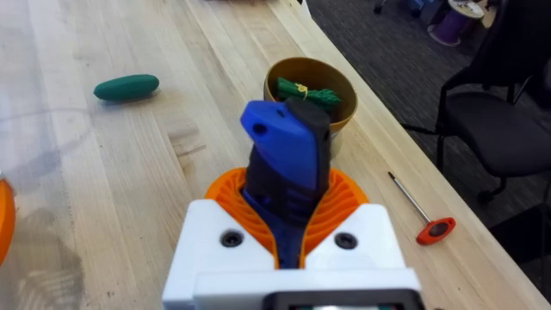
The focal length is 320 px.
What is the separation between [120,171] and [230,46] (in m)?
0.326

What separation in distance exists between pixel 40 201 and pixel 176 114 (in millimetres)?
211

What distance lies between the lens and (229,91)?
0.553m

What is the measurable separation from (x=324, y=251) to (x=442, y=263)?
428mm

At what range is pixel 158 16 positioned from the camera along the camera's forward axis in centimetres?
61.8

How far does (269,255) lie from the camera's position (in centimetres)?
12.2

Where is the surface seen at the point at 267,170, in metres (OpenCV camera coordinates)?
(-0.006, 0.011, 0.166)

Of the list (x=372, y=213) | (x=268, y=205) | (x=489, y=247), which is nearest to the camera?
(x=372, y=213)

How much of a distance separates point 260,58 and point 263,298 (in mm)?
567

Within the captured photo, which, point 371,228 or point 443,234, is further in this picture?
point 443,234

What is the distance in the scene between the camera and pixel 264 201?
6.70 inches

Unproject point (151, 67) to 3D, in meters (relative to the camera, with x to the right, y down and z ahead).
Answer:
(-0.220, -0.143, 0.541)

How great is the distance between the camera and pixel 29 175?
39.5 cm

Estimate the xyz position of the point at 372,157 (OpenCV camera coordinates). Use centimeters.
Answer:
(16.2, 1.1, 54.8)

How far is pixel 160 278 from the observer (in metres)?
0.364

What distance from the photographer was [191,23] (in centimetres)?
63.0

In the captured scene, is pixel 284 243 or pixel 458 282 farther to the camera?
pixel 458 282

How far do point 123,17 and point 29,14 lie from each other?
0.482 feet

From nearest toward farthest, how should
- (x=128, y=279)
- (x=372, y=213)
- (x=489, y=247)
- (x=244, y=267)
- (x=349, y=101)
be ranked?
(x=244, y=267), (x=372, y=213), (x=128, y=279), (x=349, y=101), (x=489, y=247)

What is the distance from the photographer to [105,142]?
44.4cm

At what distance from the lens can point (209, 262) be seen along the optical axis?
0.118 meters

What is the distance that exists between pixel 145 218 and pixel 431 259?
40.8cm

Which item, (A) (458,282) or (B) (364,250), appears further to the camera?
(A) (458,282)
